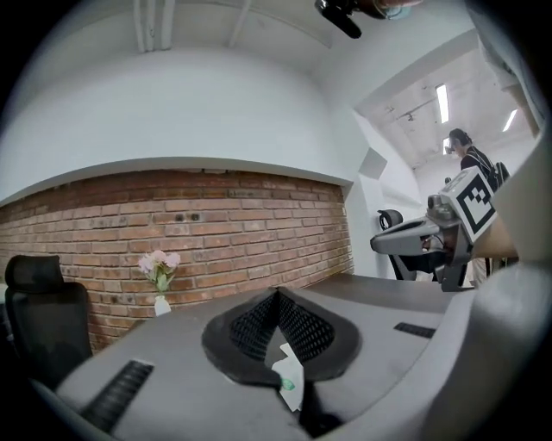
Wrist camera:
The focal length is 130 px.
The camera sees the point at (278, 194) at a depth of 77.1 cm.
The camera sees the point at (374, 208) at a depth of 90.2 cm.
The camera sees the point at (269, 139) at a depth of 64.6 cm.
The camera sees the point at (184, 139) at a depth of 44.7 cm.
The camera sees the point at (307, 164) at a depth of 73.7 cm.
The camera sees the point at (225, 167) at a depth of 59.2 cm.
